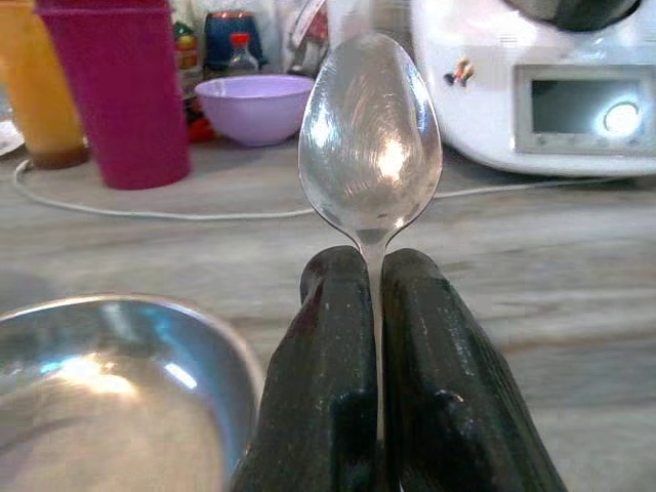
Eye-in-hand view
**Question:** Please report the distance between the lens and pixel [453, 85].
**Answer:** 376 mm

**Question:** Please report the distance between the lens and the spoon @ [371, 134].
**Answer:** 120 mm

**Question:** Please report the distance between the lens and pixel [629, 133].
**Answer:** 350 mm

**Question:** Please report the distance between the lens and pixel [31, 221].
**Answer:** 331 mm

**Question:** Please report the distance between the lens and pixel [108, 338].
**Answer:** 181 mm

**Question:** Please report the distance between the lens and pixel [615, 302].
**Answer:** 224 mm

